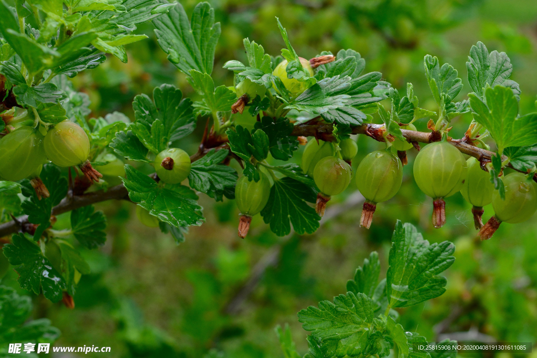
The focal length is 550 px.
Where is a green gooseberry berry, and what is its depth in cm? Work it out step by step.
Location: (66, 144)
Edge pixels: (49, 129), (86, 160)
Apparent size = √((86 - 49)² + (160 - 129)²) = 48 px
Physical size ≈ 1.4 cm
Depth = focal length × physical size / apparent size = 550 × 1.4 / 48 = 16.0 cm
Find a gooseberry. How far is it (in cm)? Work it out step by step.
Location: (440, 175)
Edge pixels: (439, 227), (440, 142)
Apparent size = √((440 - 439)² + (227 - 142)²) = 85 px
Physical size ≈ 2.3 cm
Depth = focal length × physical size / apparent size = 550 × 2.3 / 85 = 14.9 cm
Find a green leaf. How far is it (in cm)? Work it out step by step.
Location: (416, 267)
Edge pixels: (409, 305), (420, 234)
Apparent size = √((420 - 409)² + (305 - 234)²) = 72 px
Physical size ≈ 2.3 cm
Depth = focal length × physical size / apparent size = 550 × 2.3 / 72 = 17.6 cm
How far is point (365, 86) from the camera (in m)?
0.161
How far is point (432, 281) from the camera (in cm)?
17.4
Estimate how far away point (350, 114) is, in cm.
15.6
